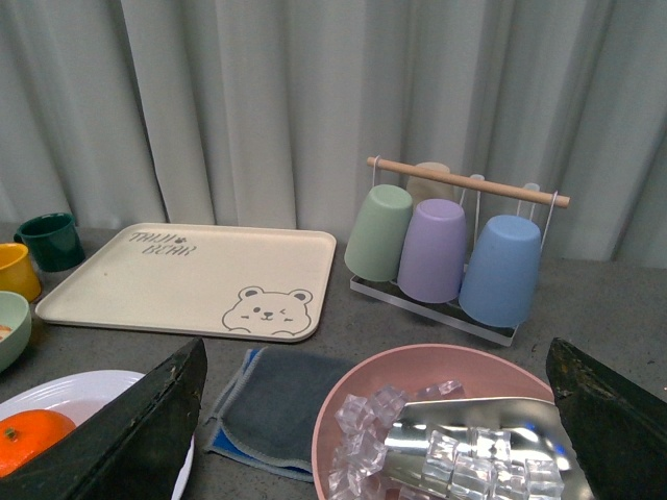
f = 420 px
<question>Suppose someone pokes the orange at (31,431) so it slides right in the picture; does it go away from the centre or toward the centre of the frame?</question>
<answer>toward the centre</answer>
<question>If the camera were level and pointing due south, would the orange at (31,431) be toward the west or east?</question>
<answer>east</answer>
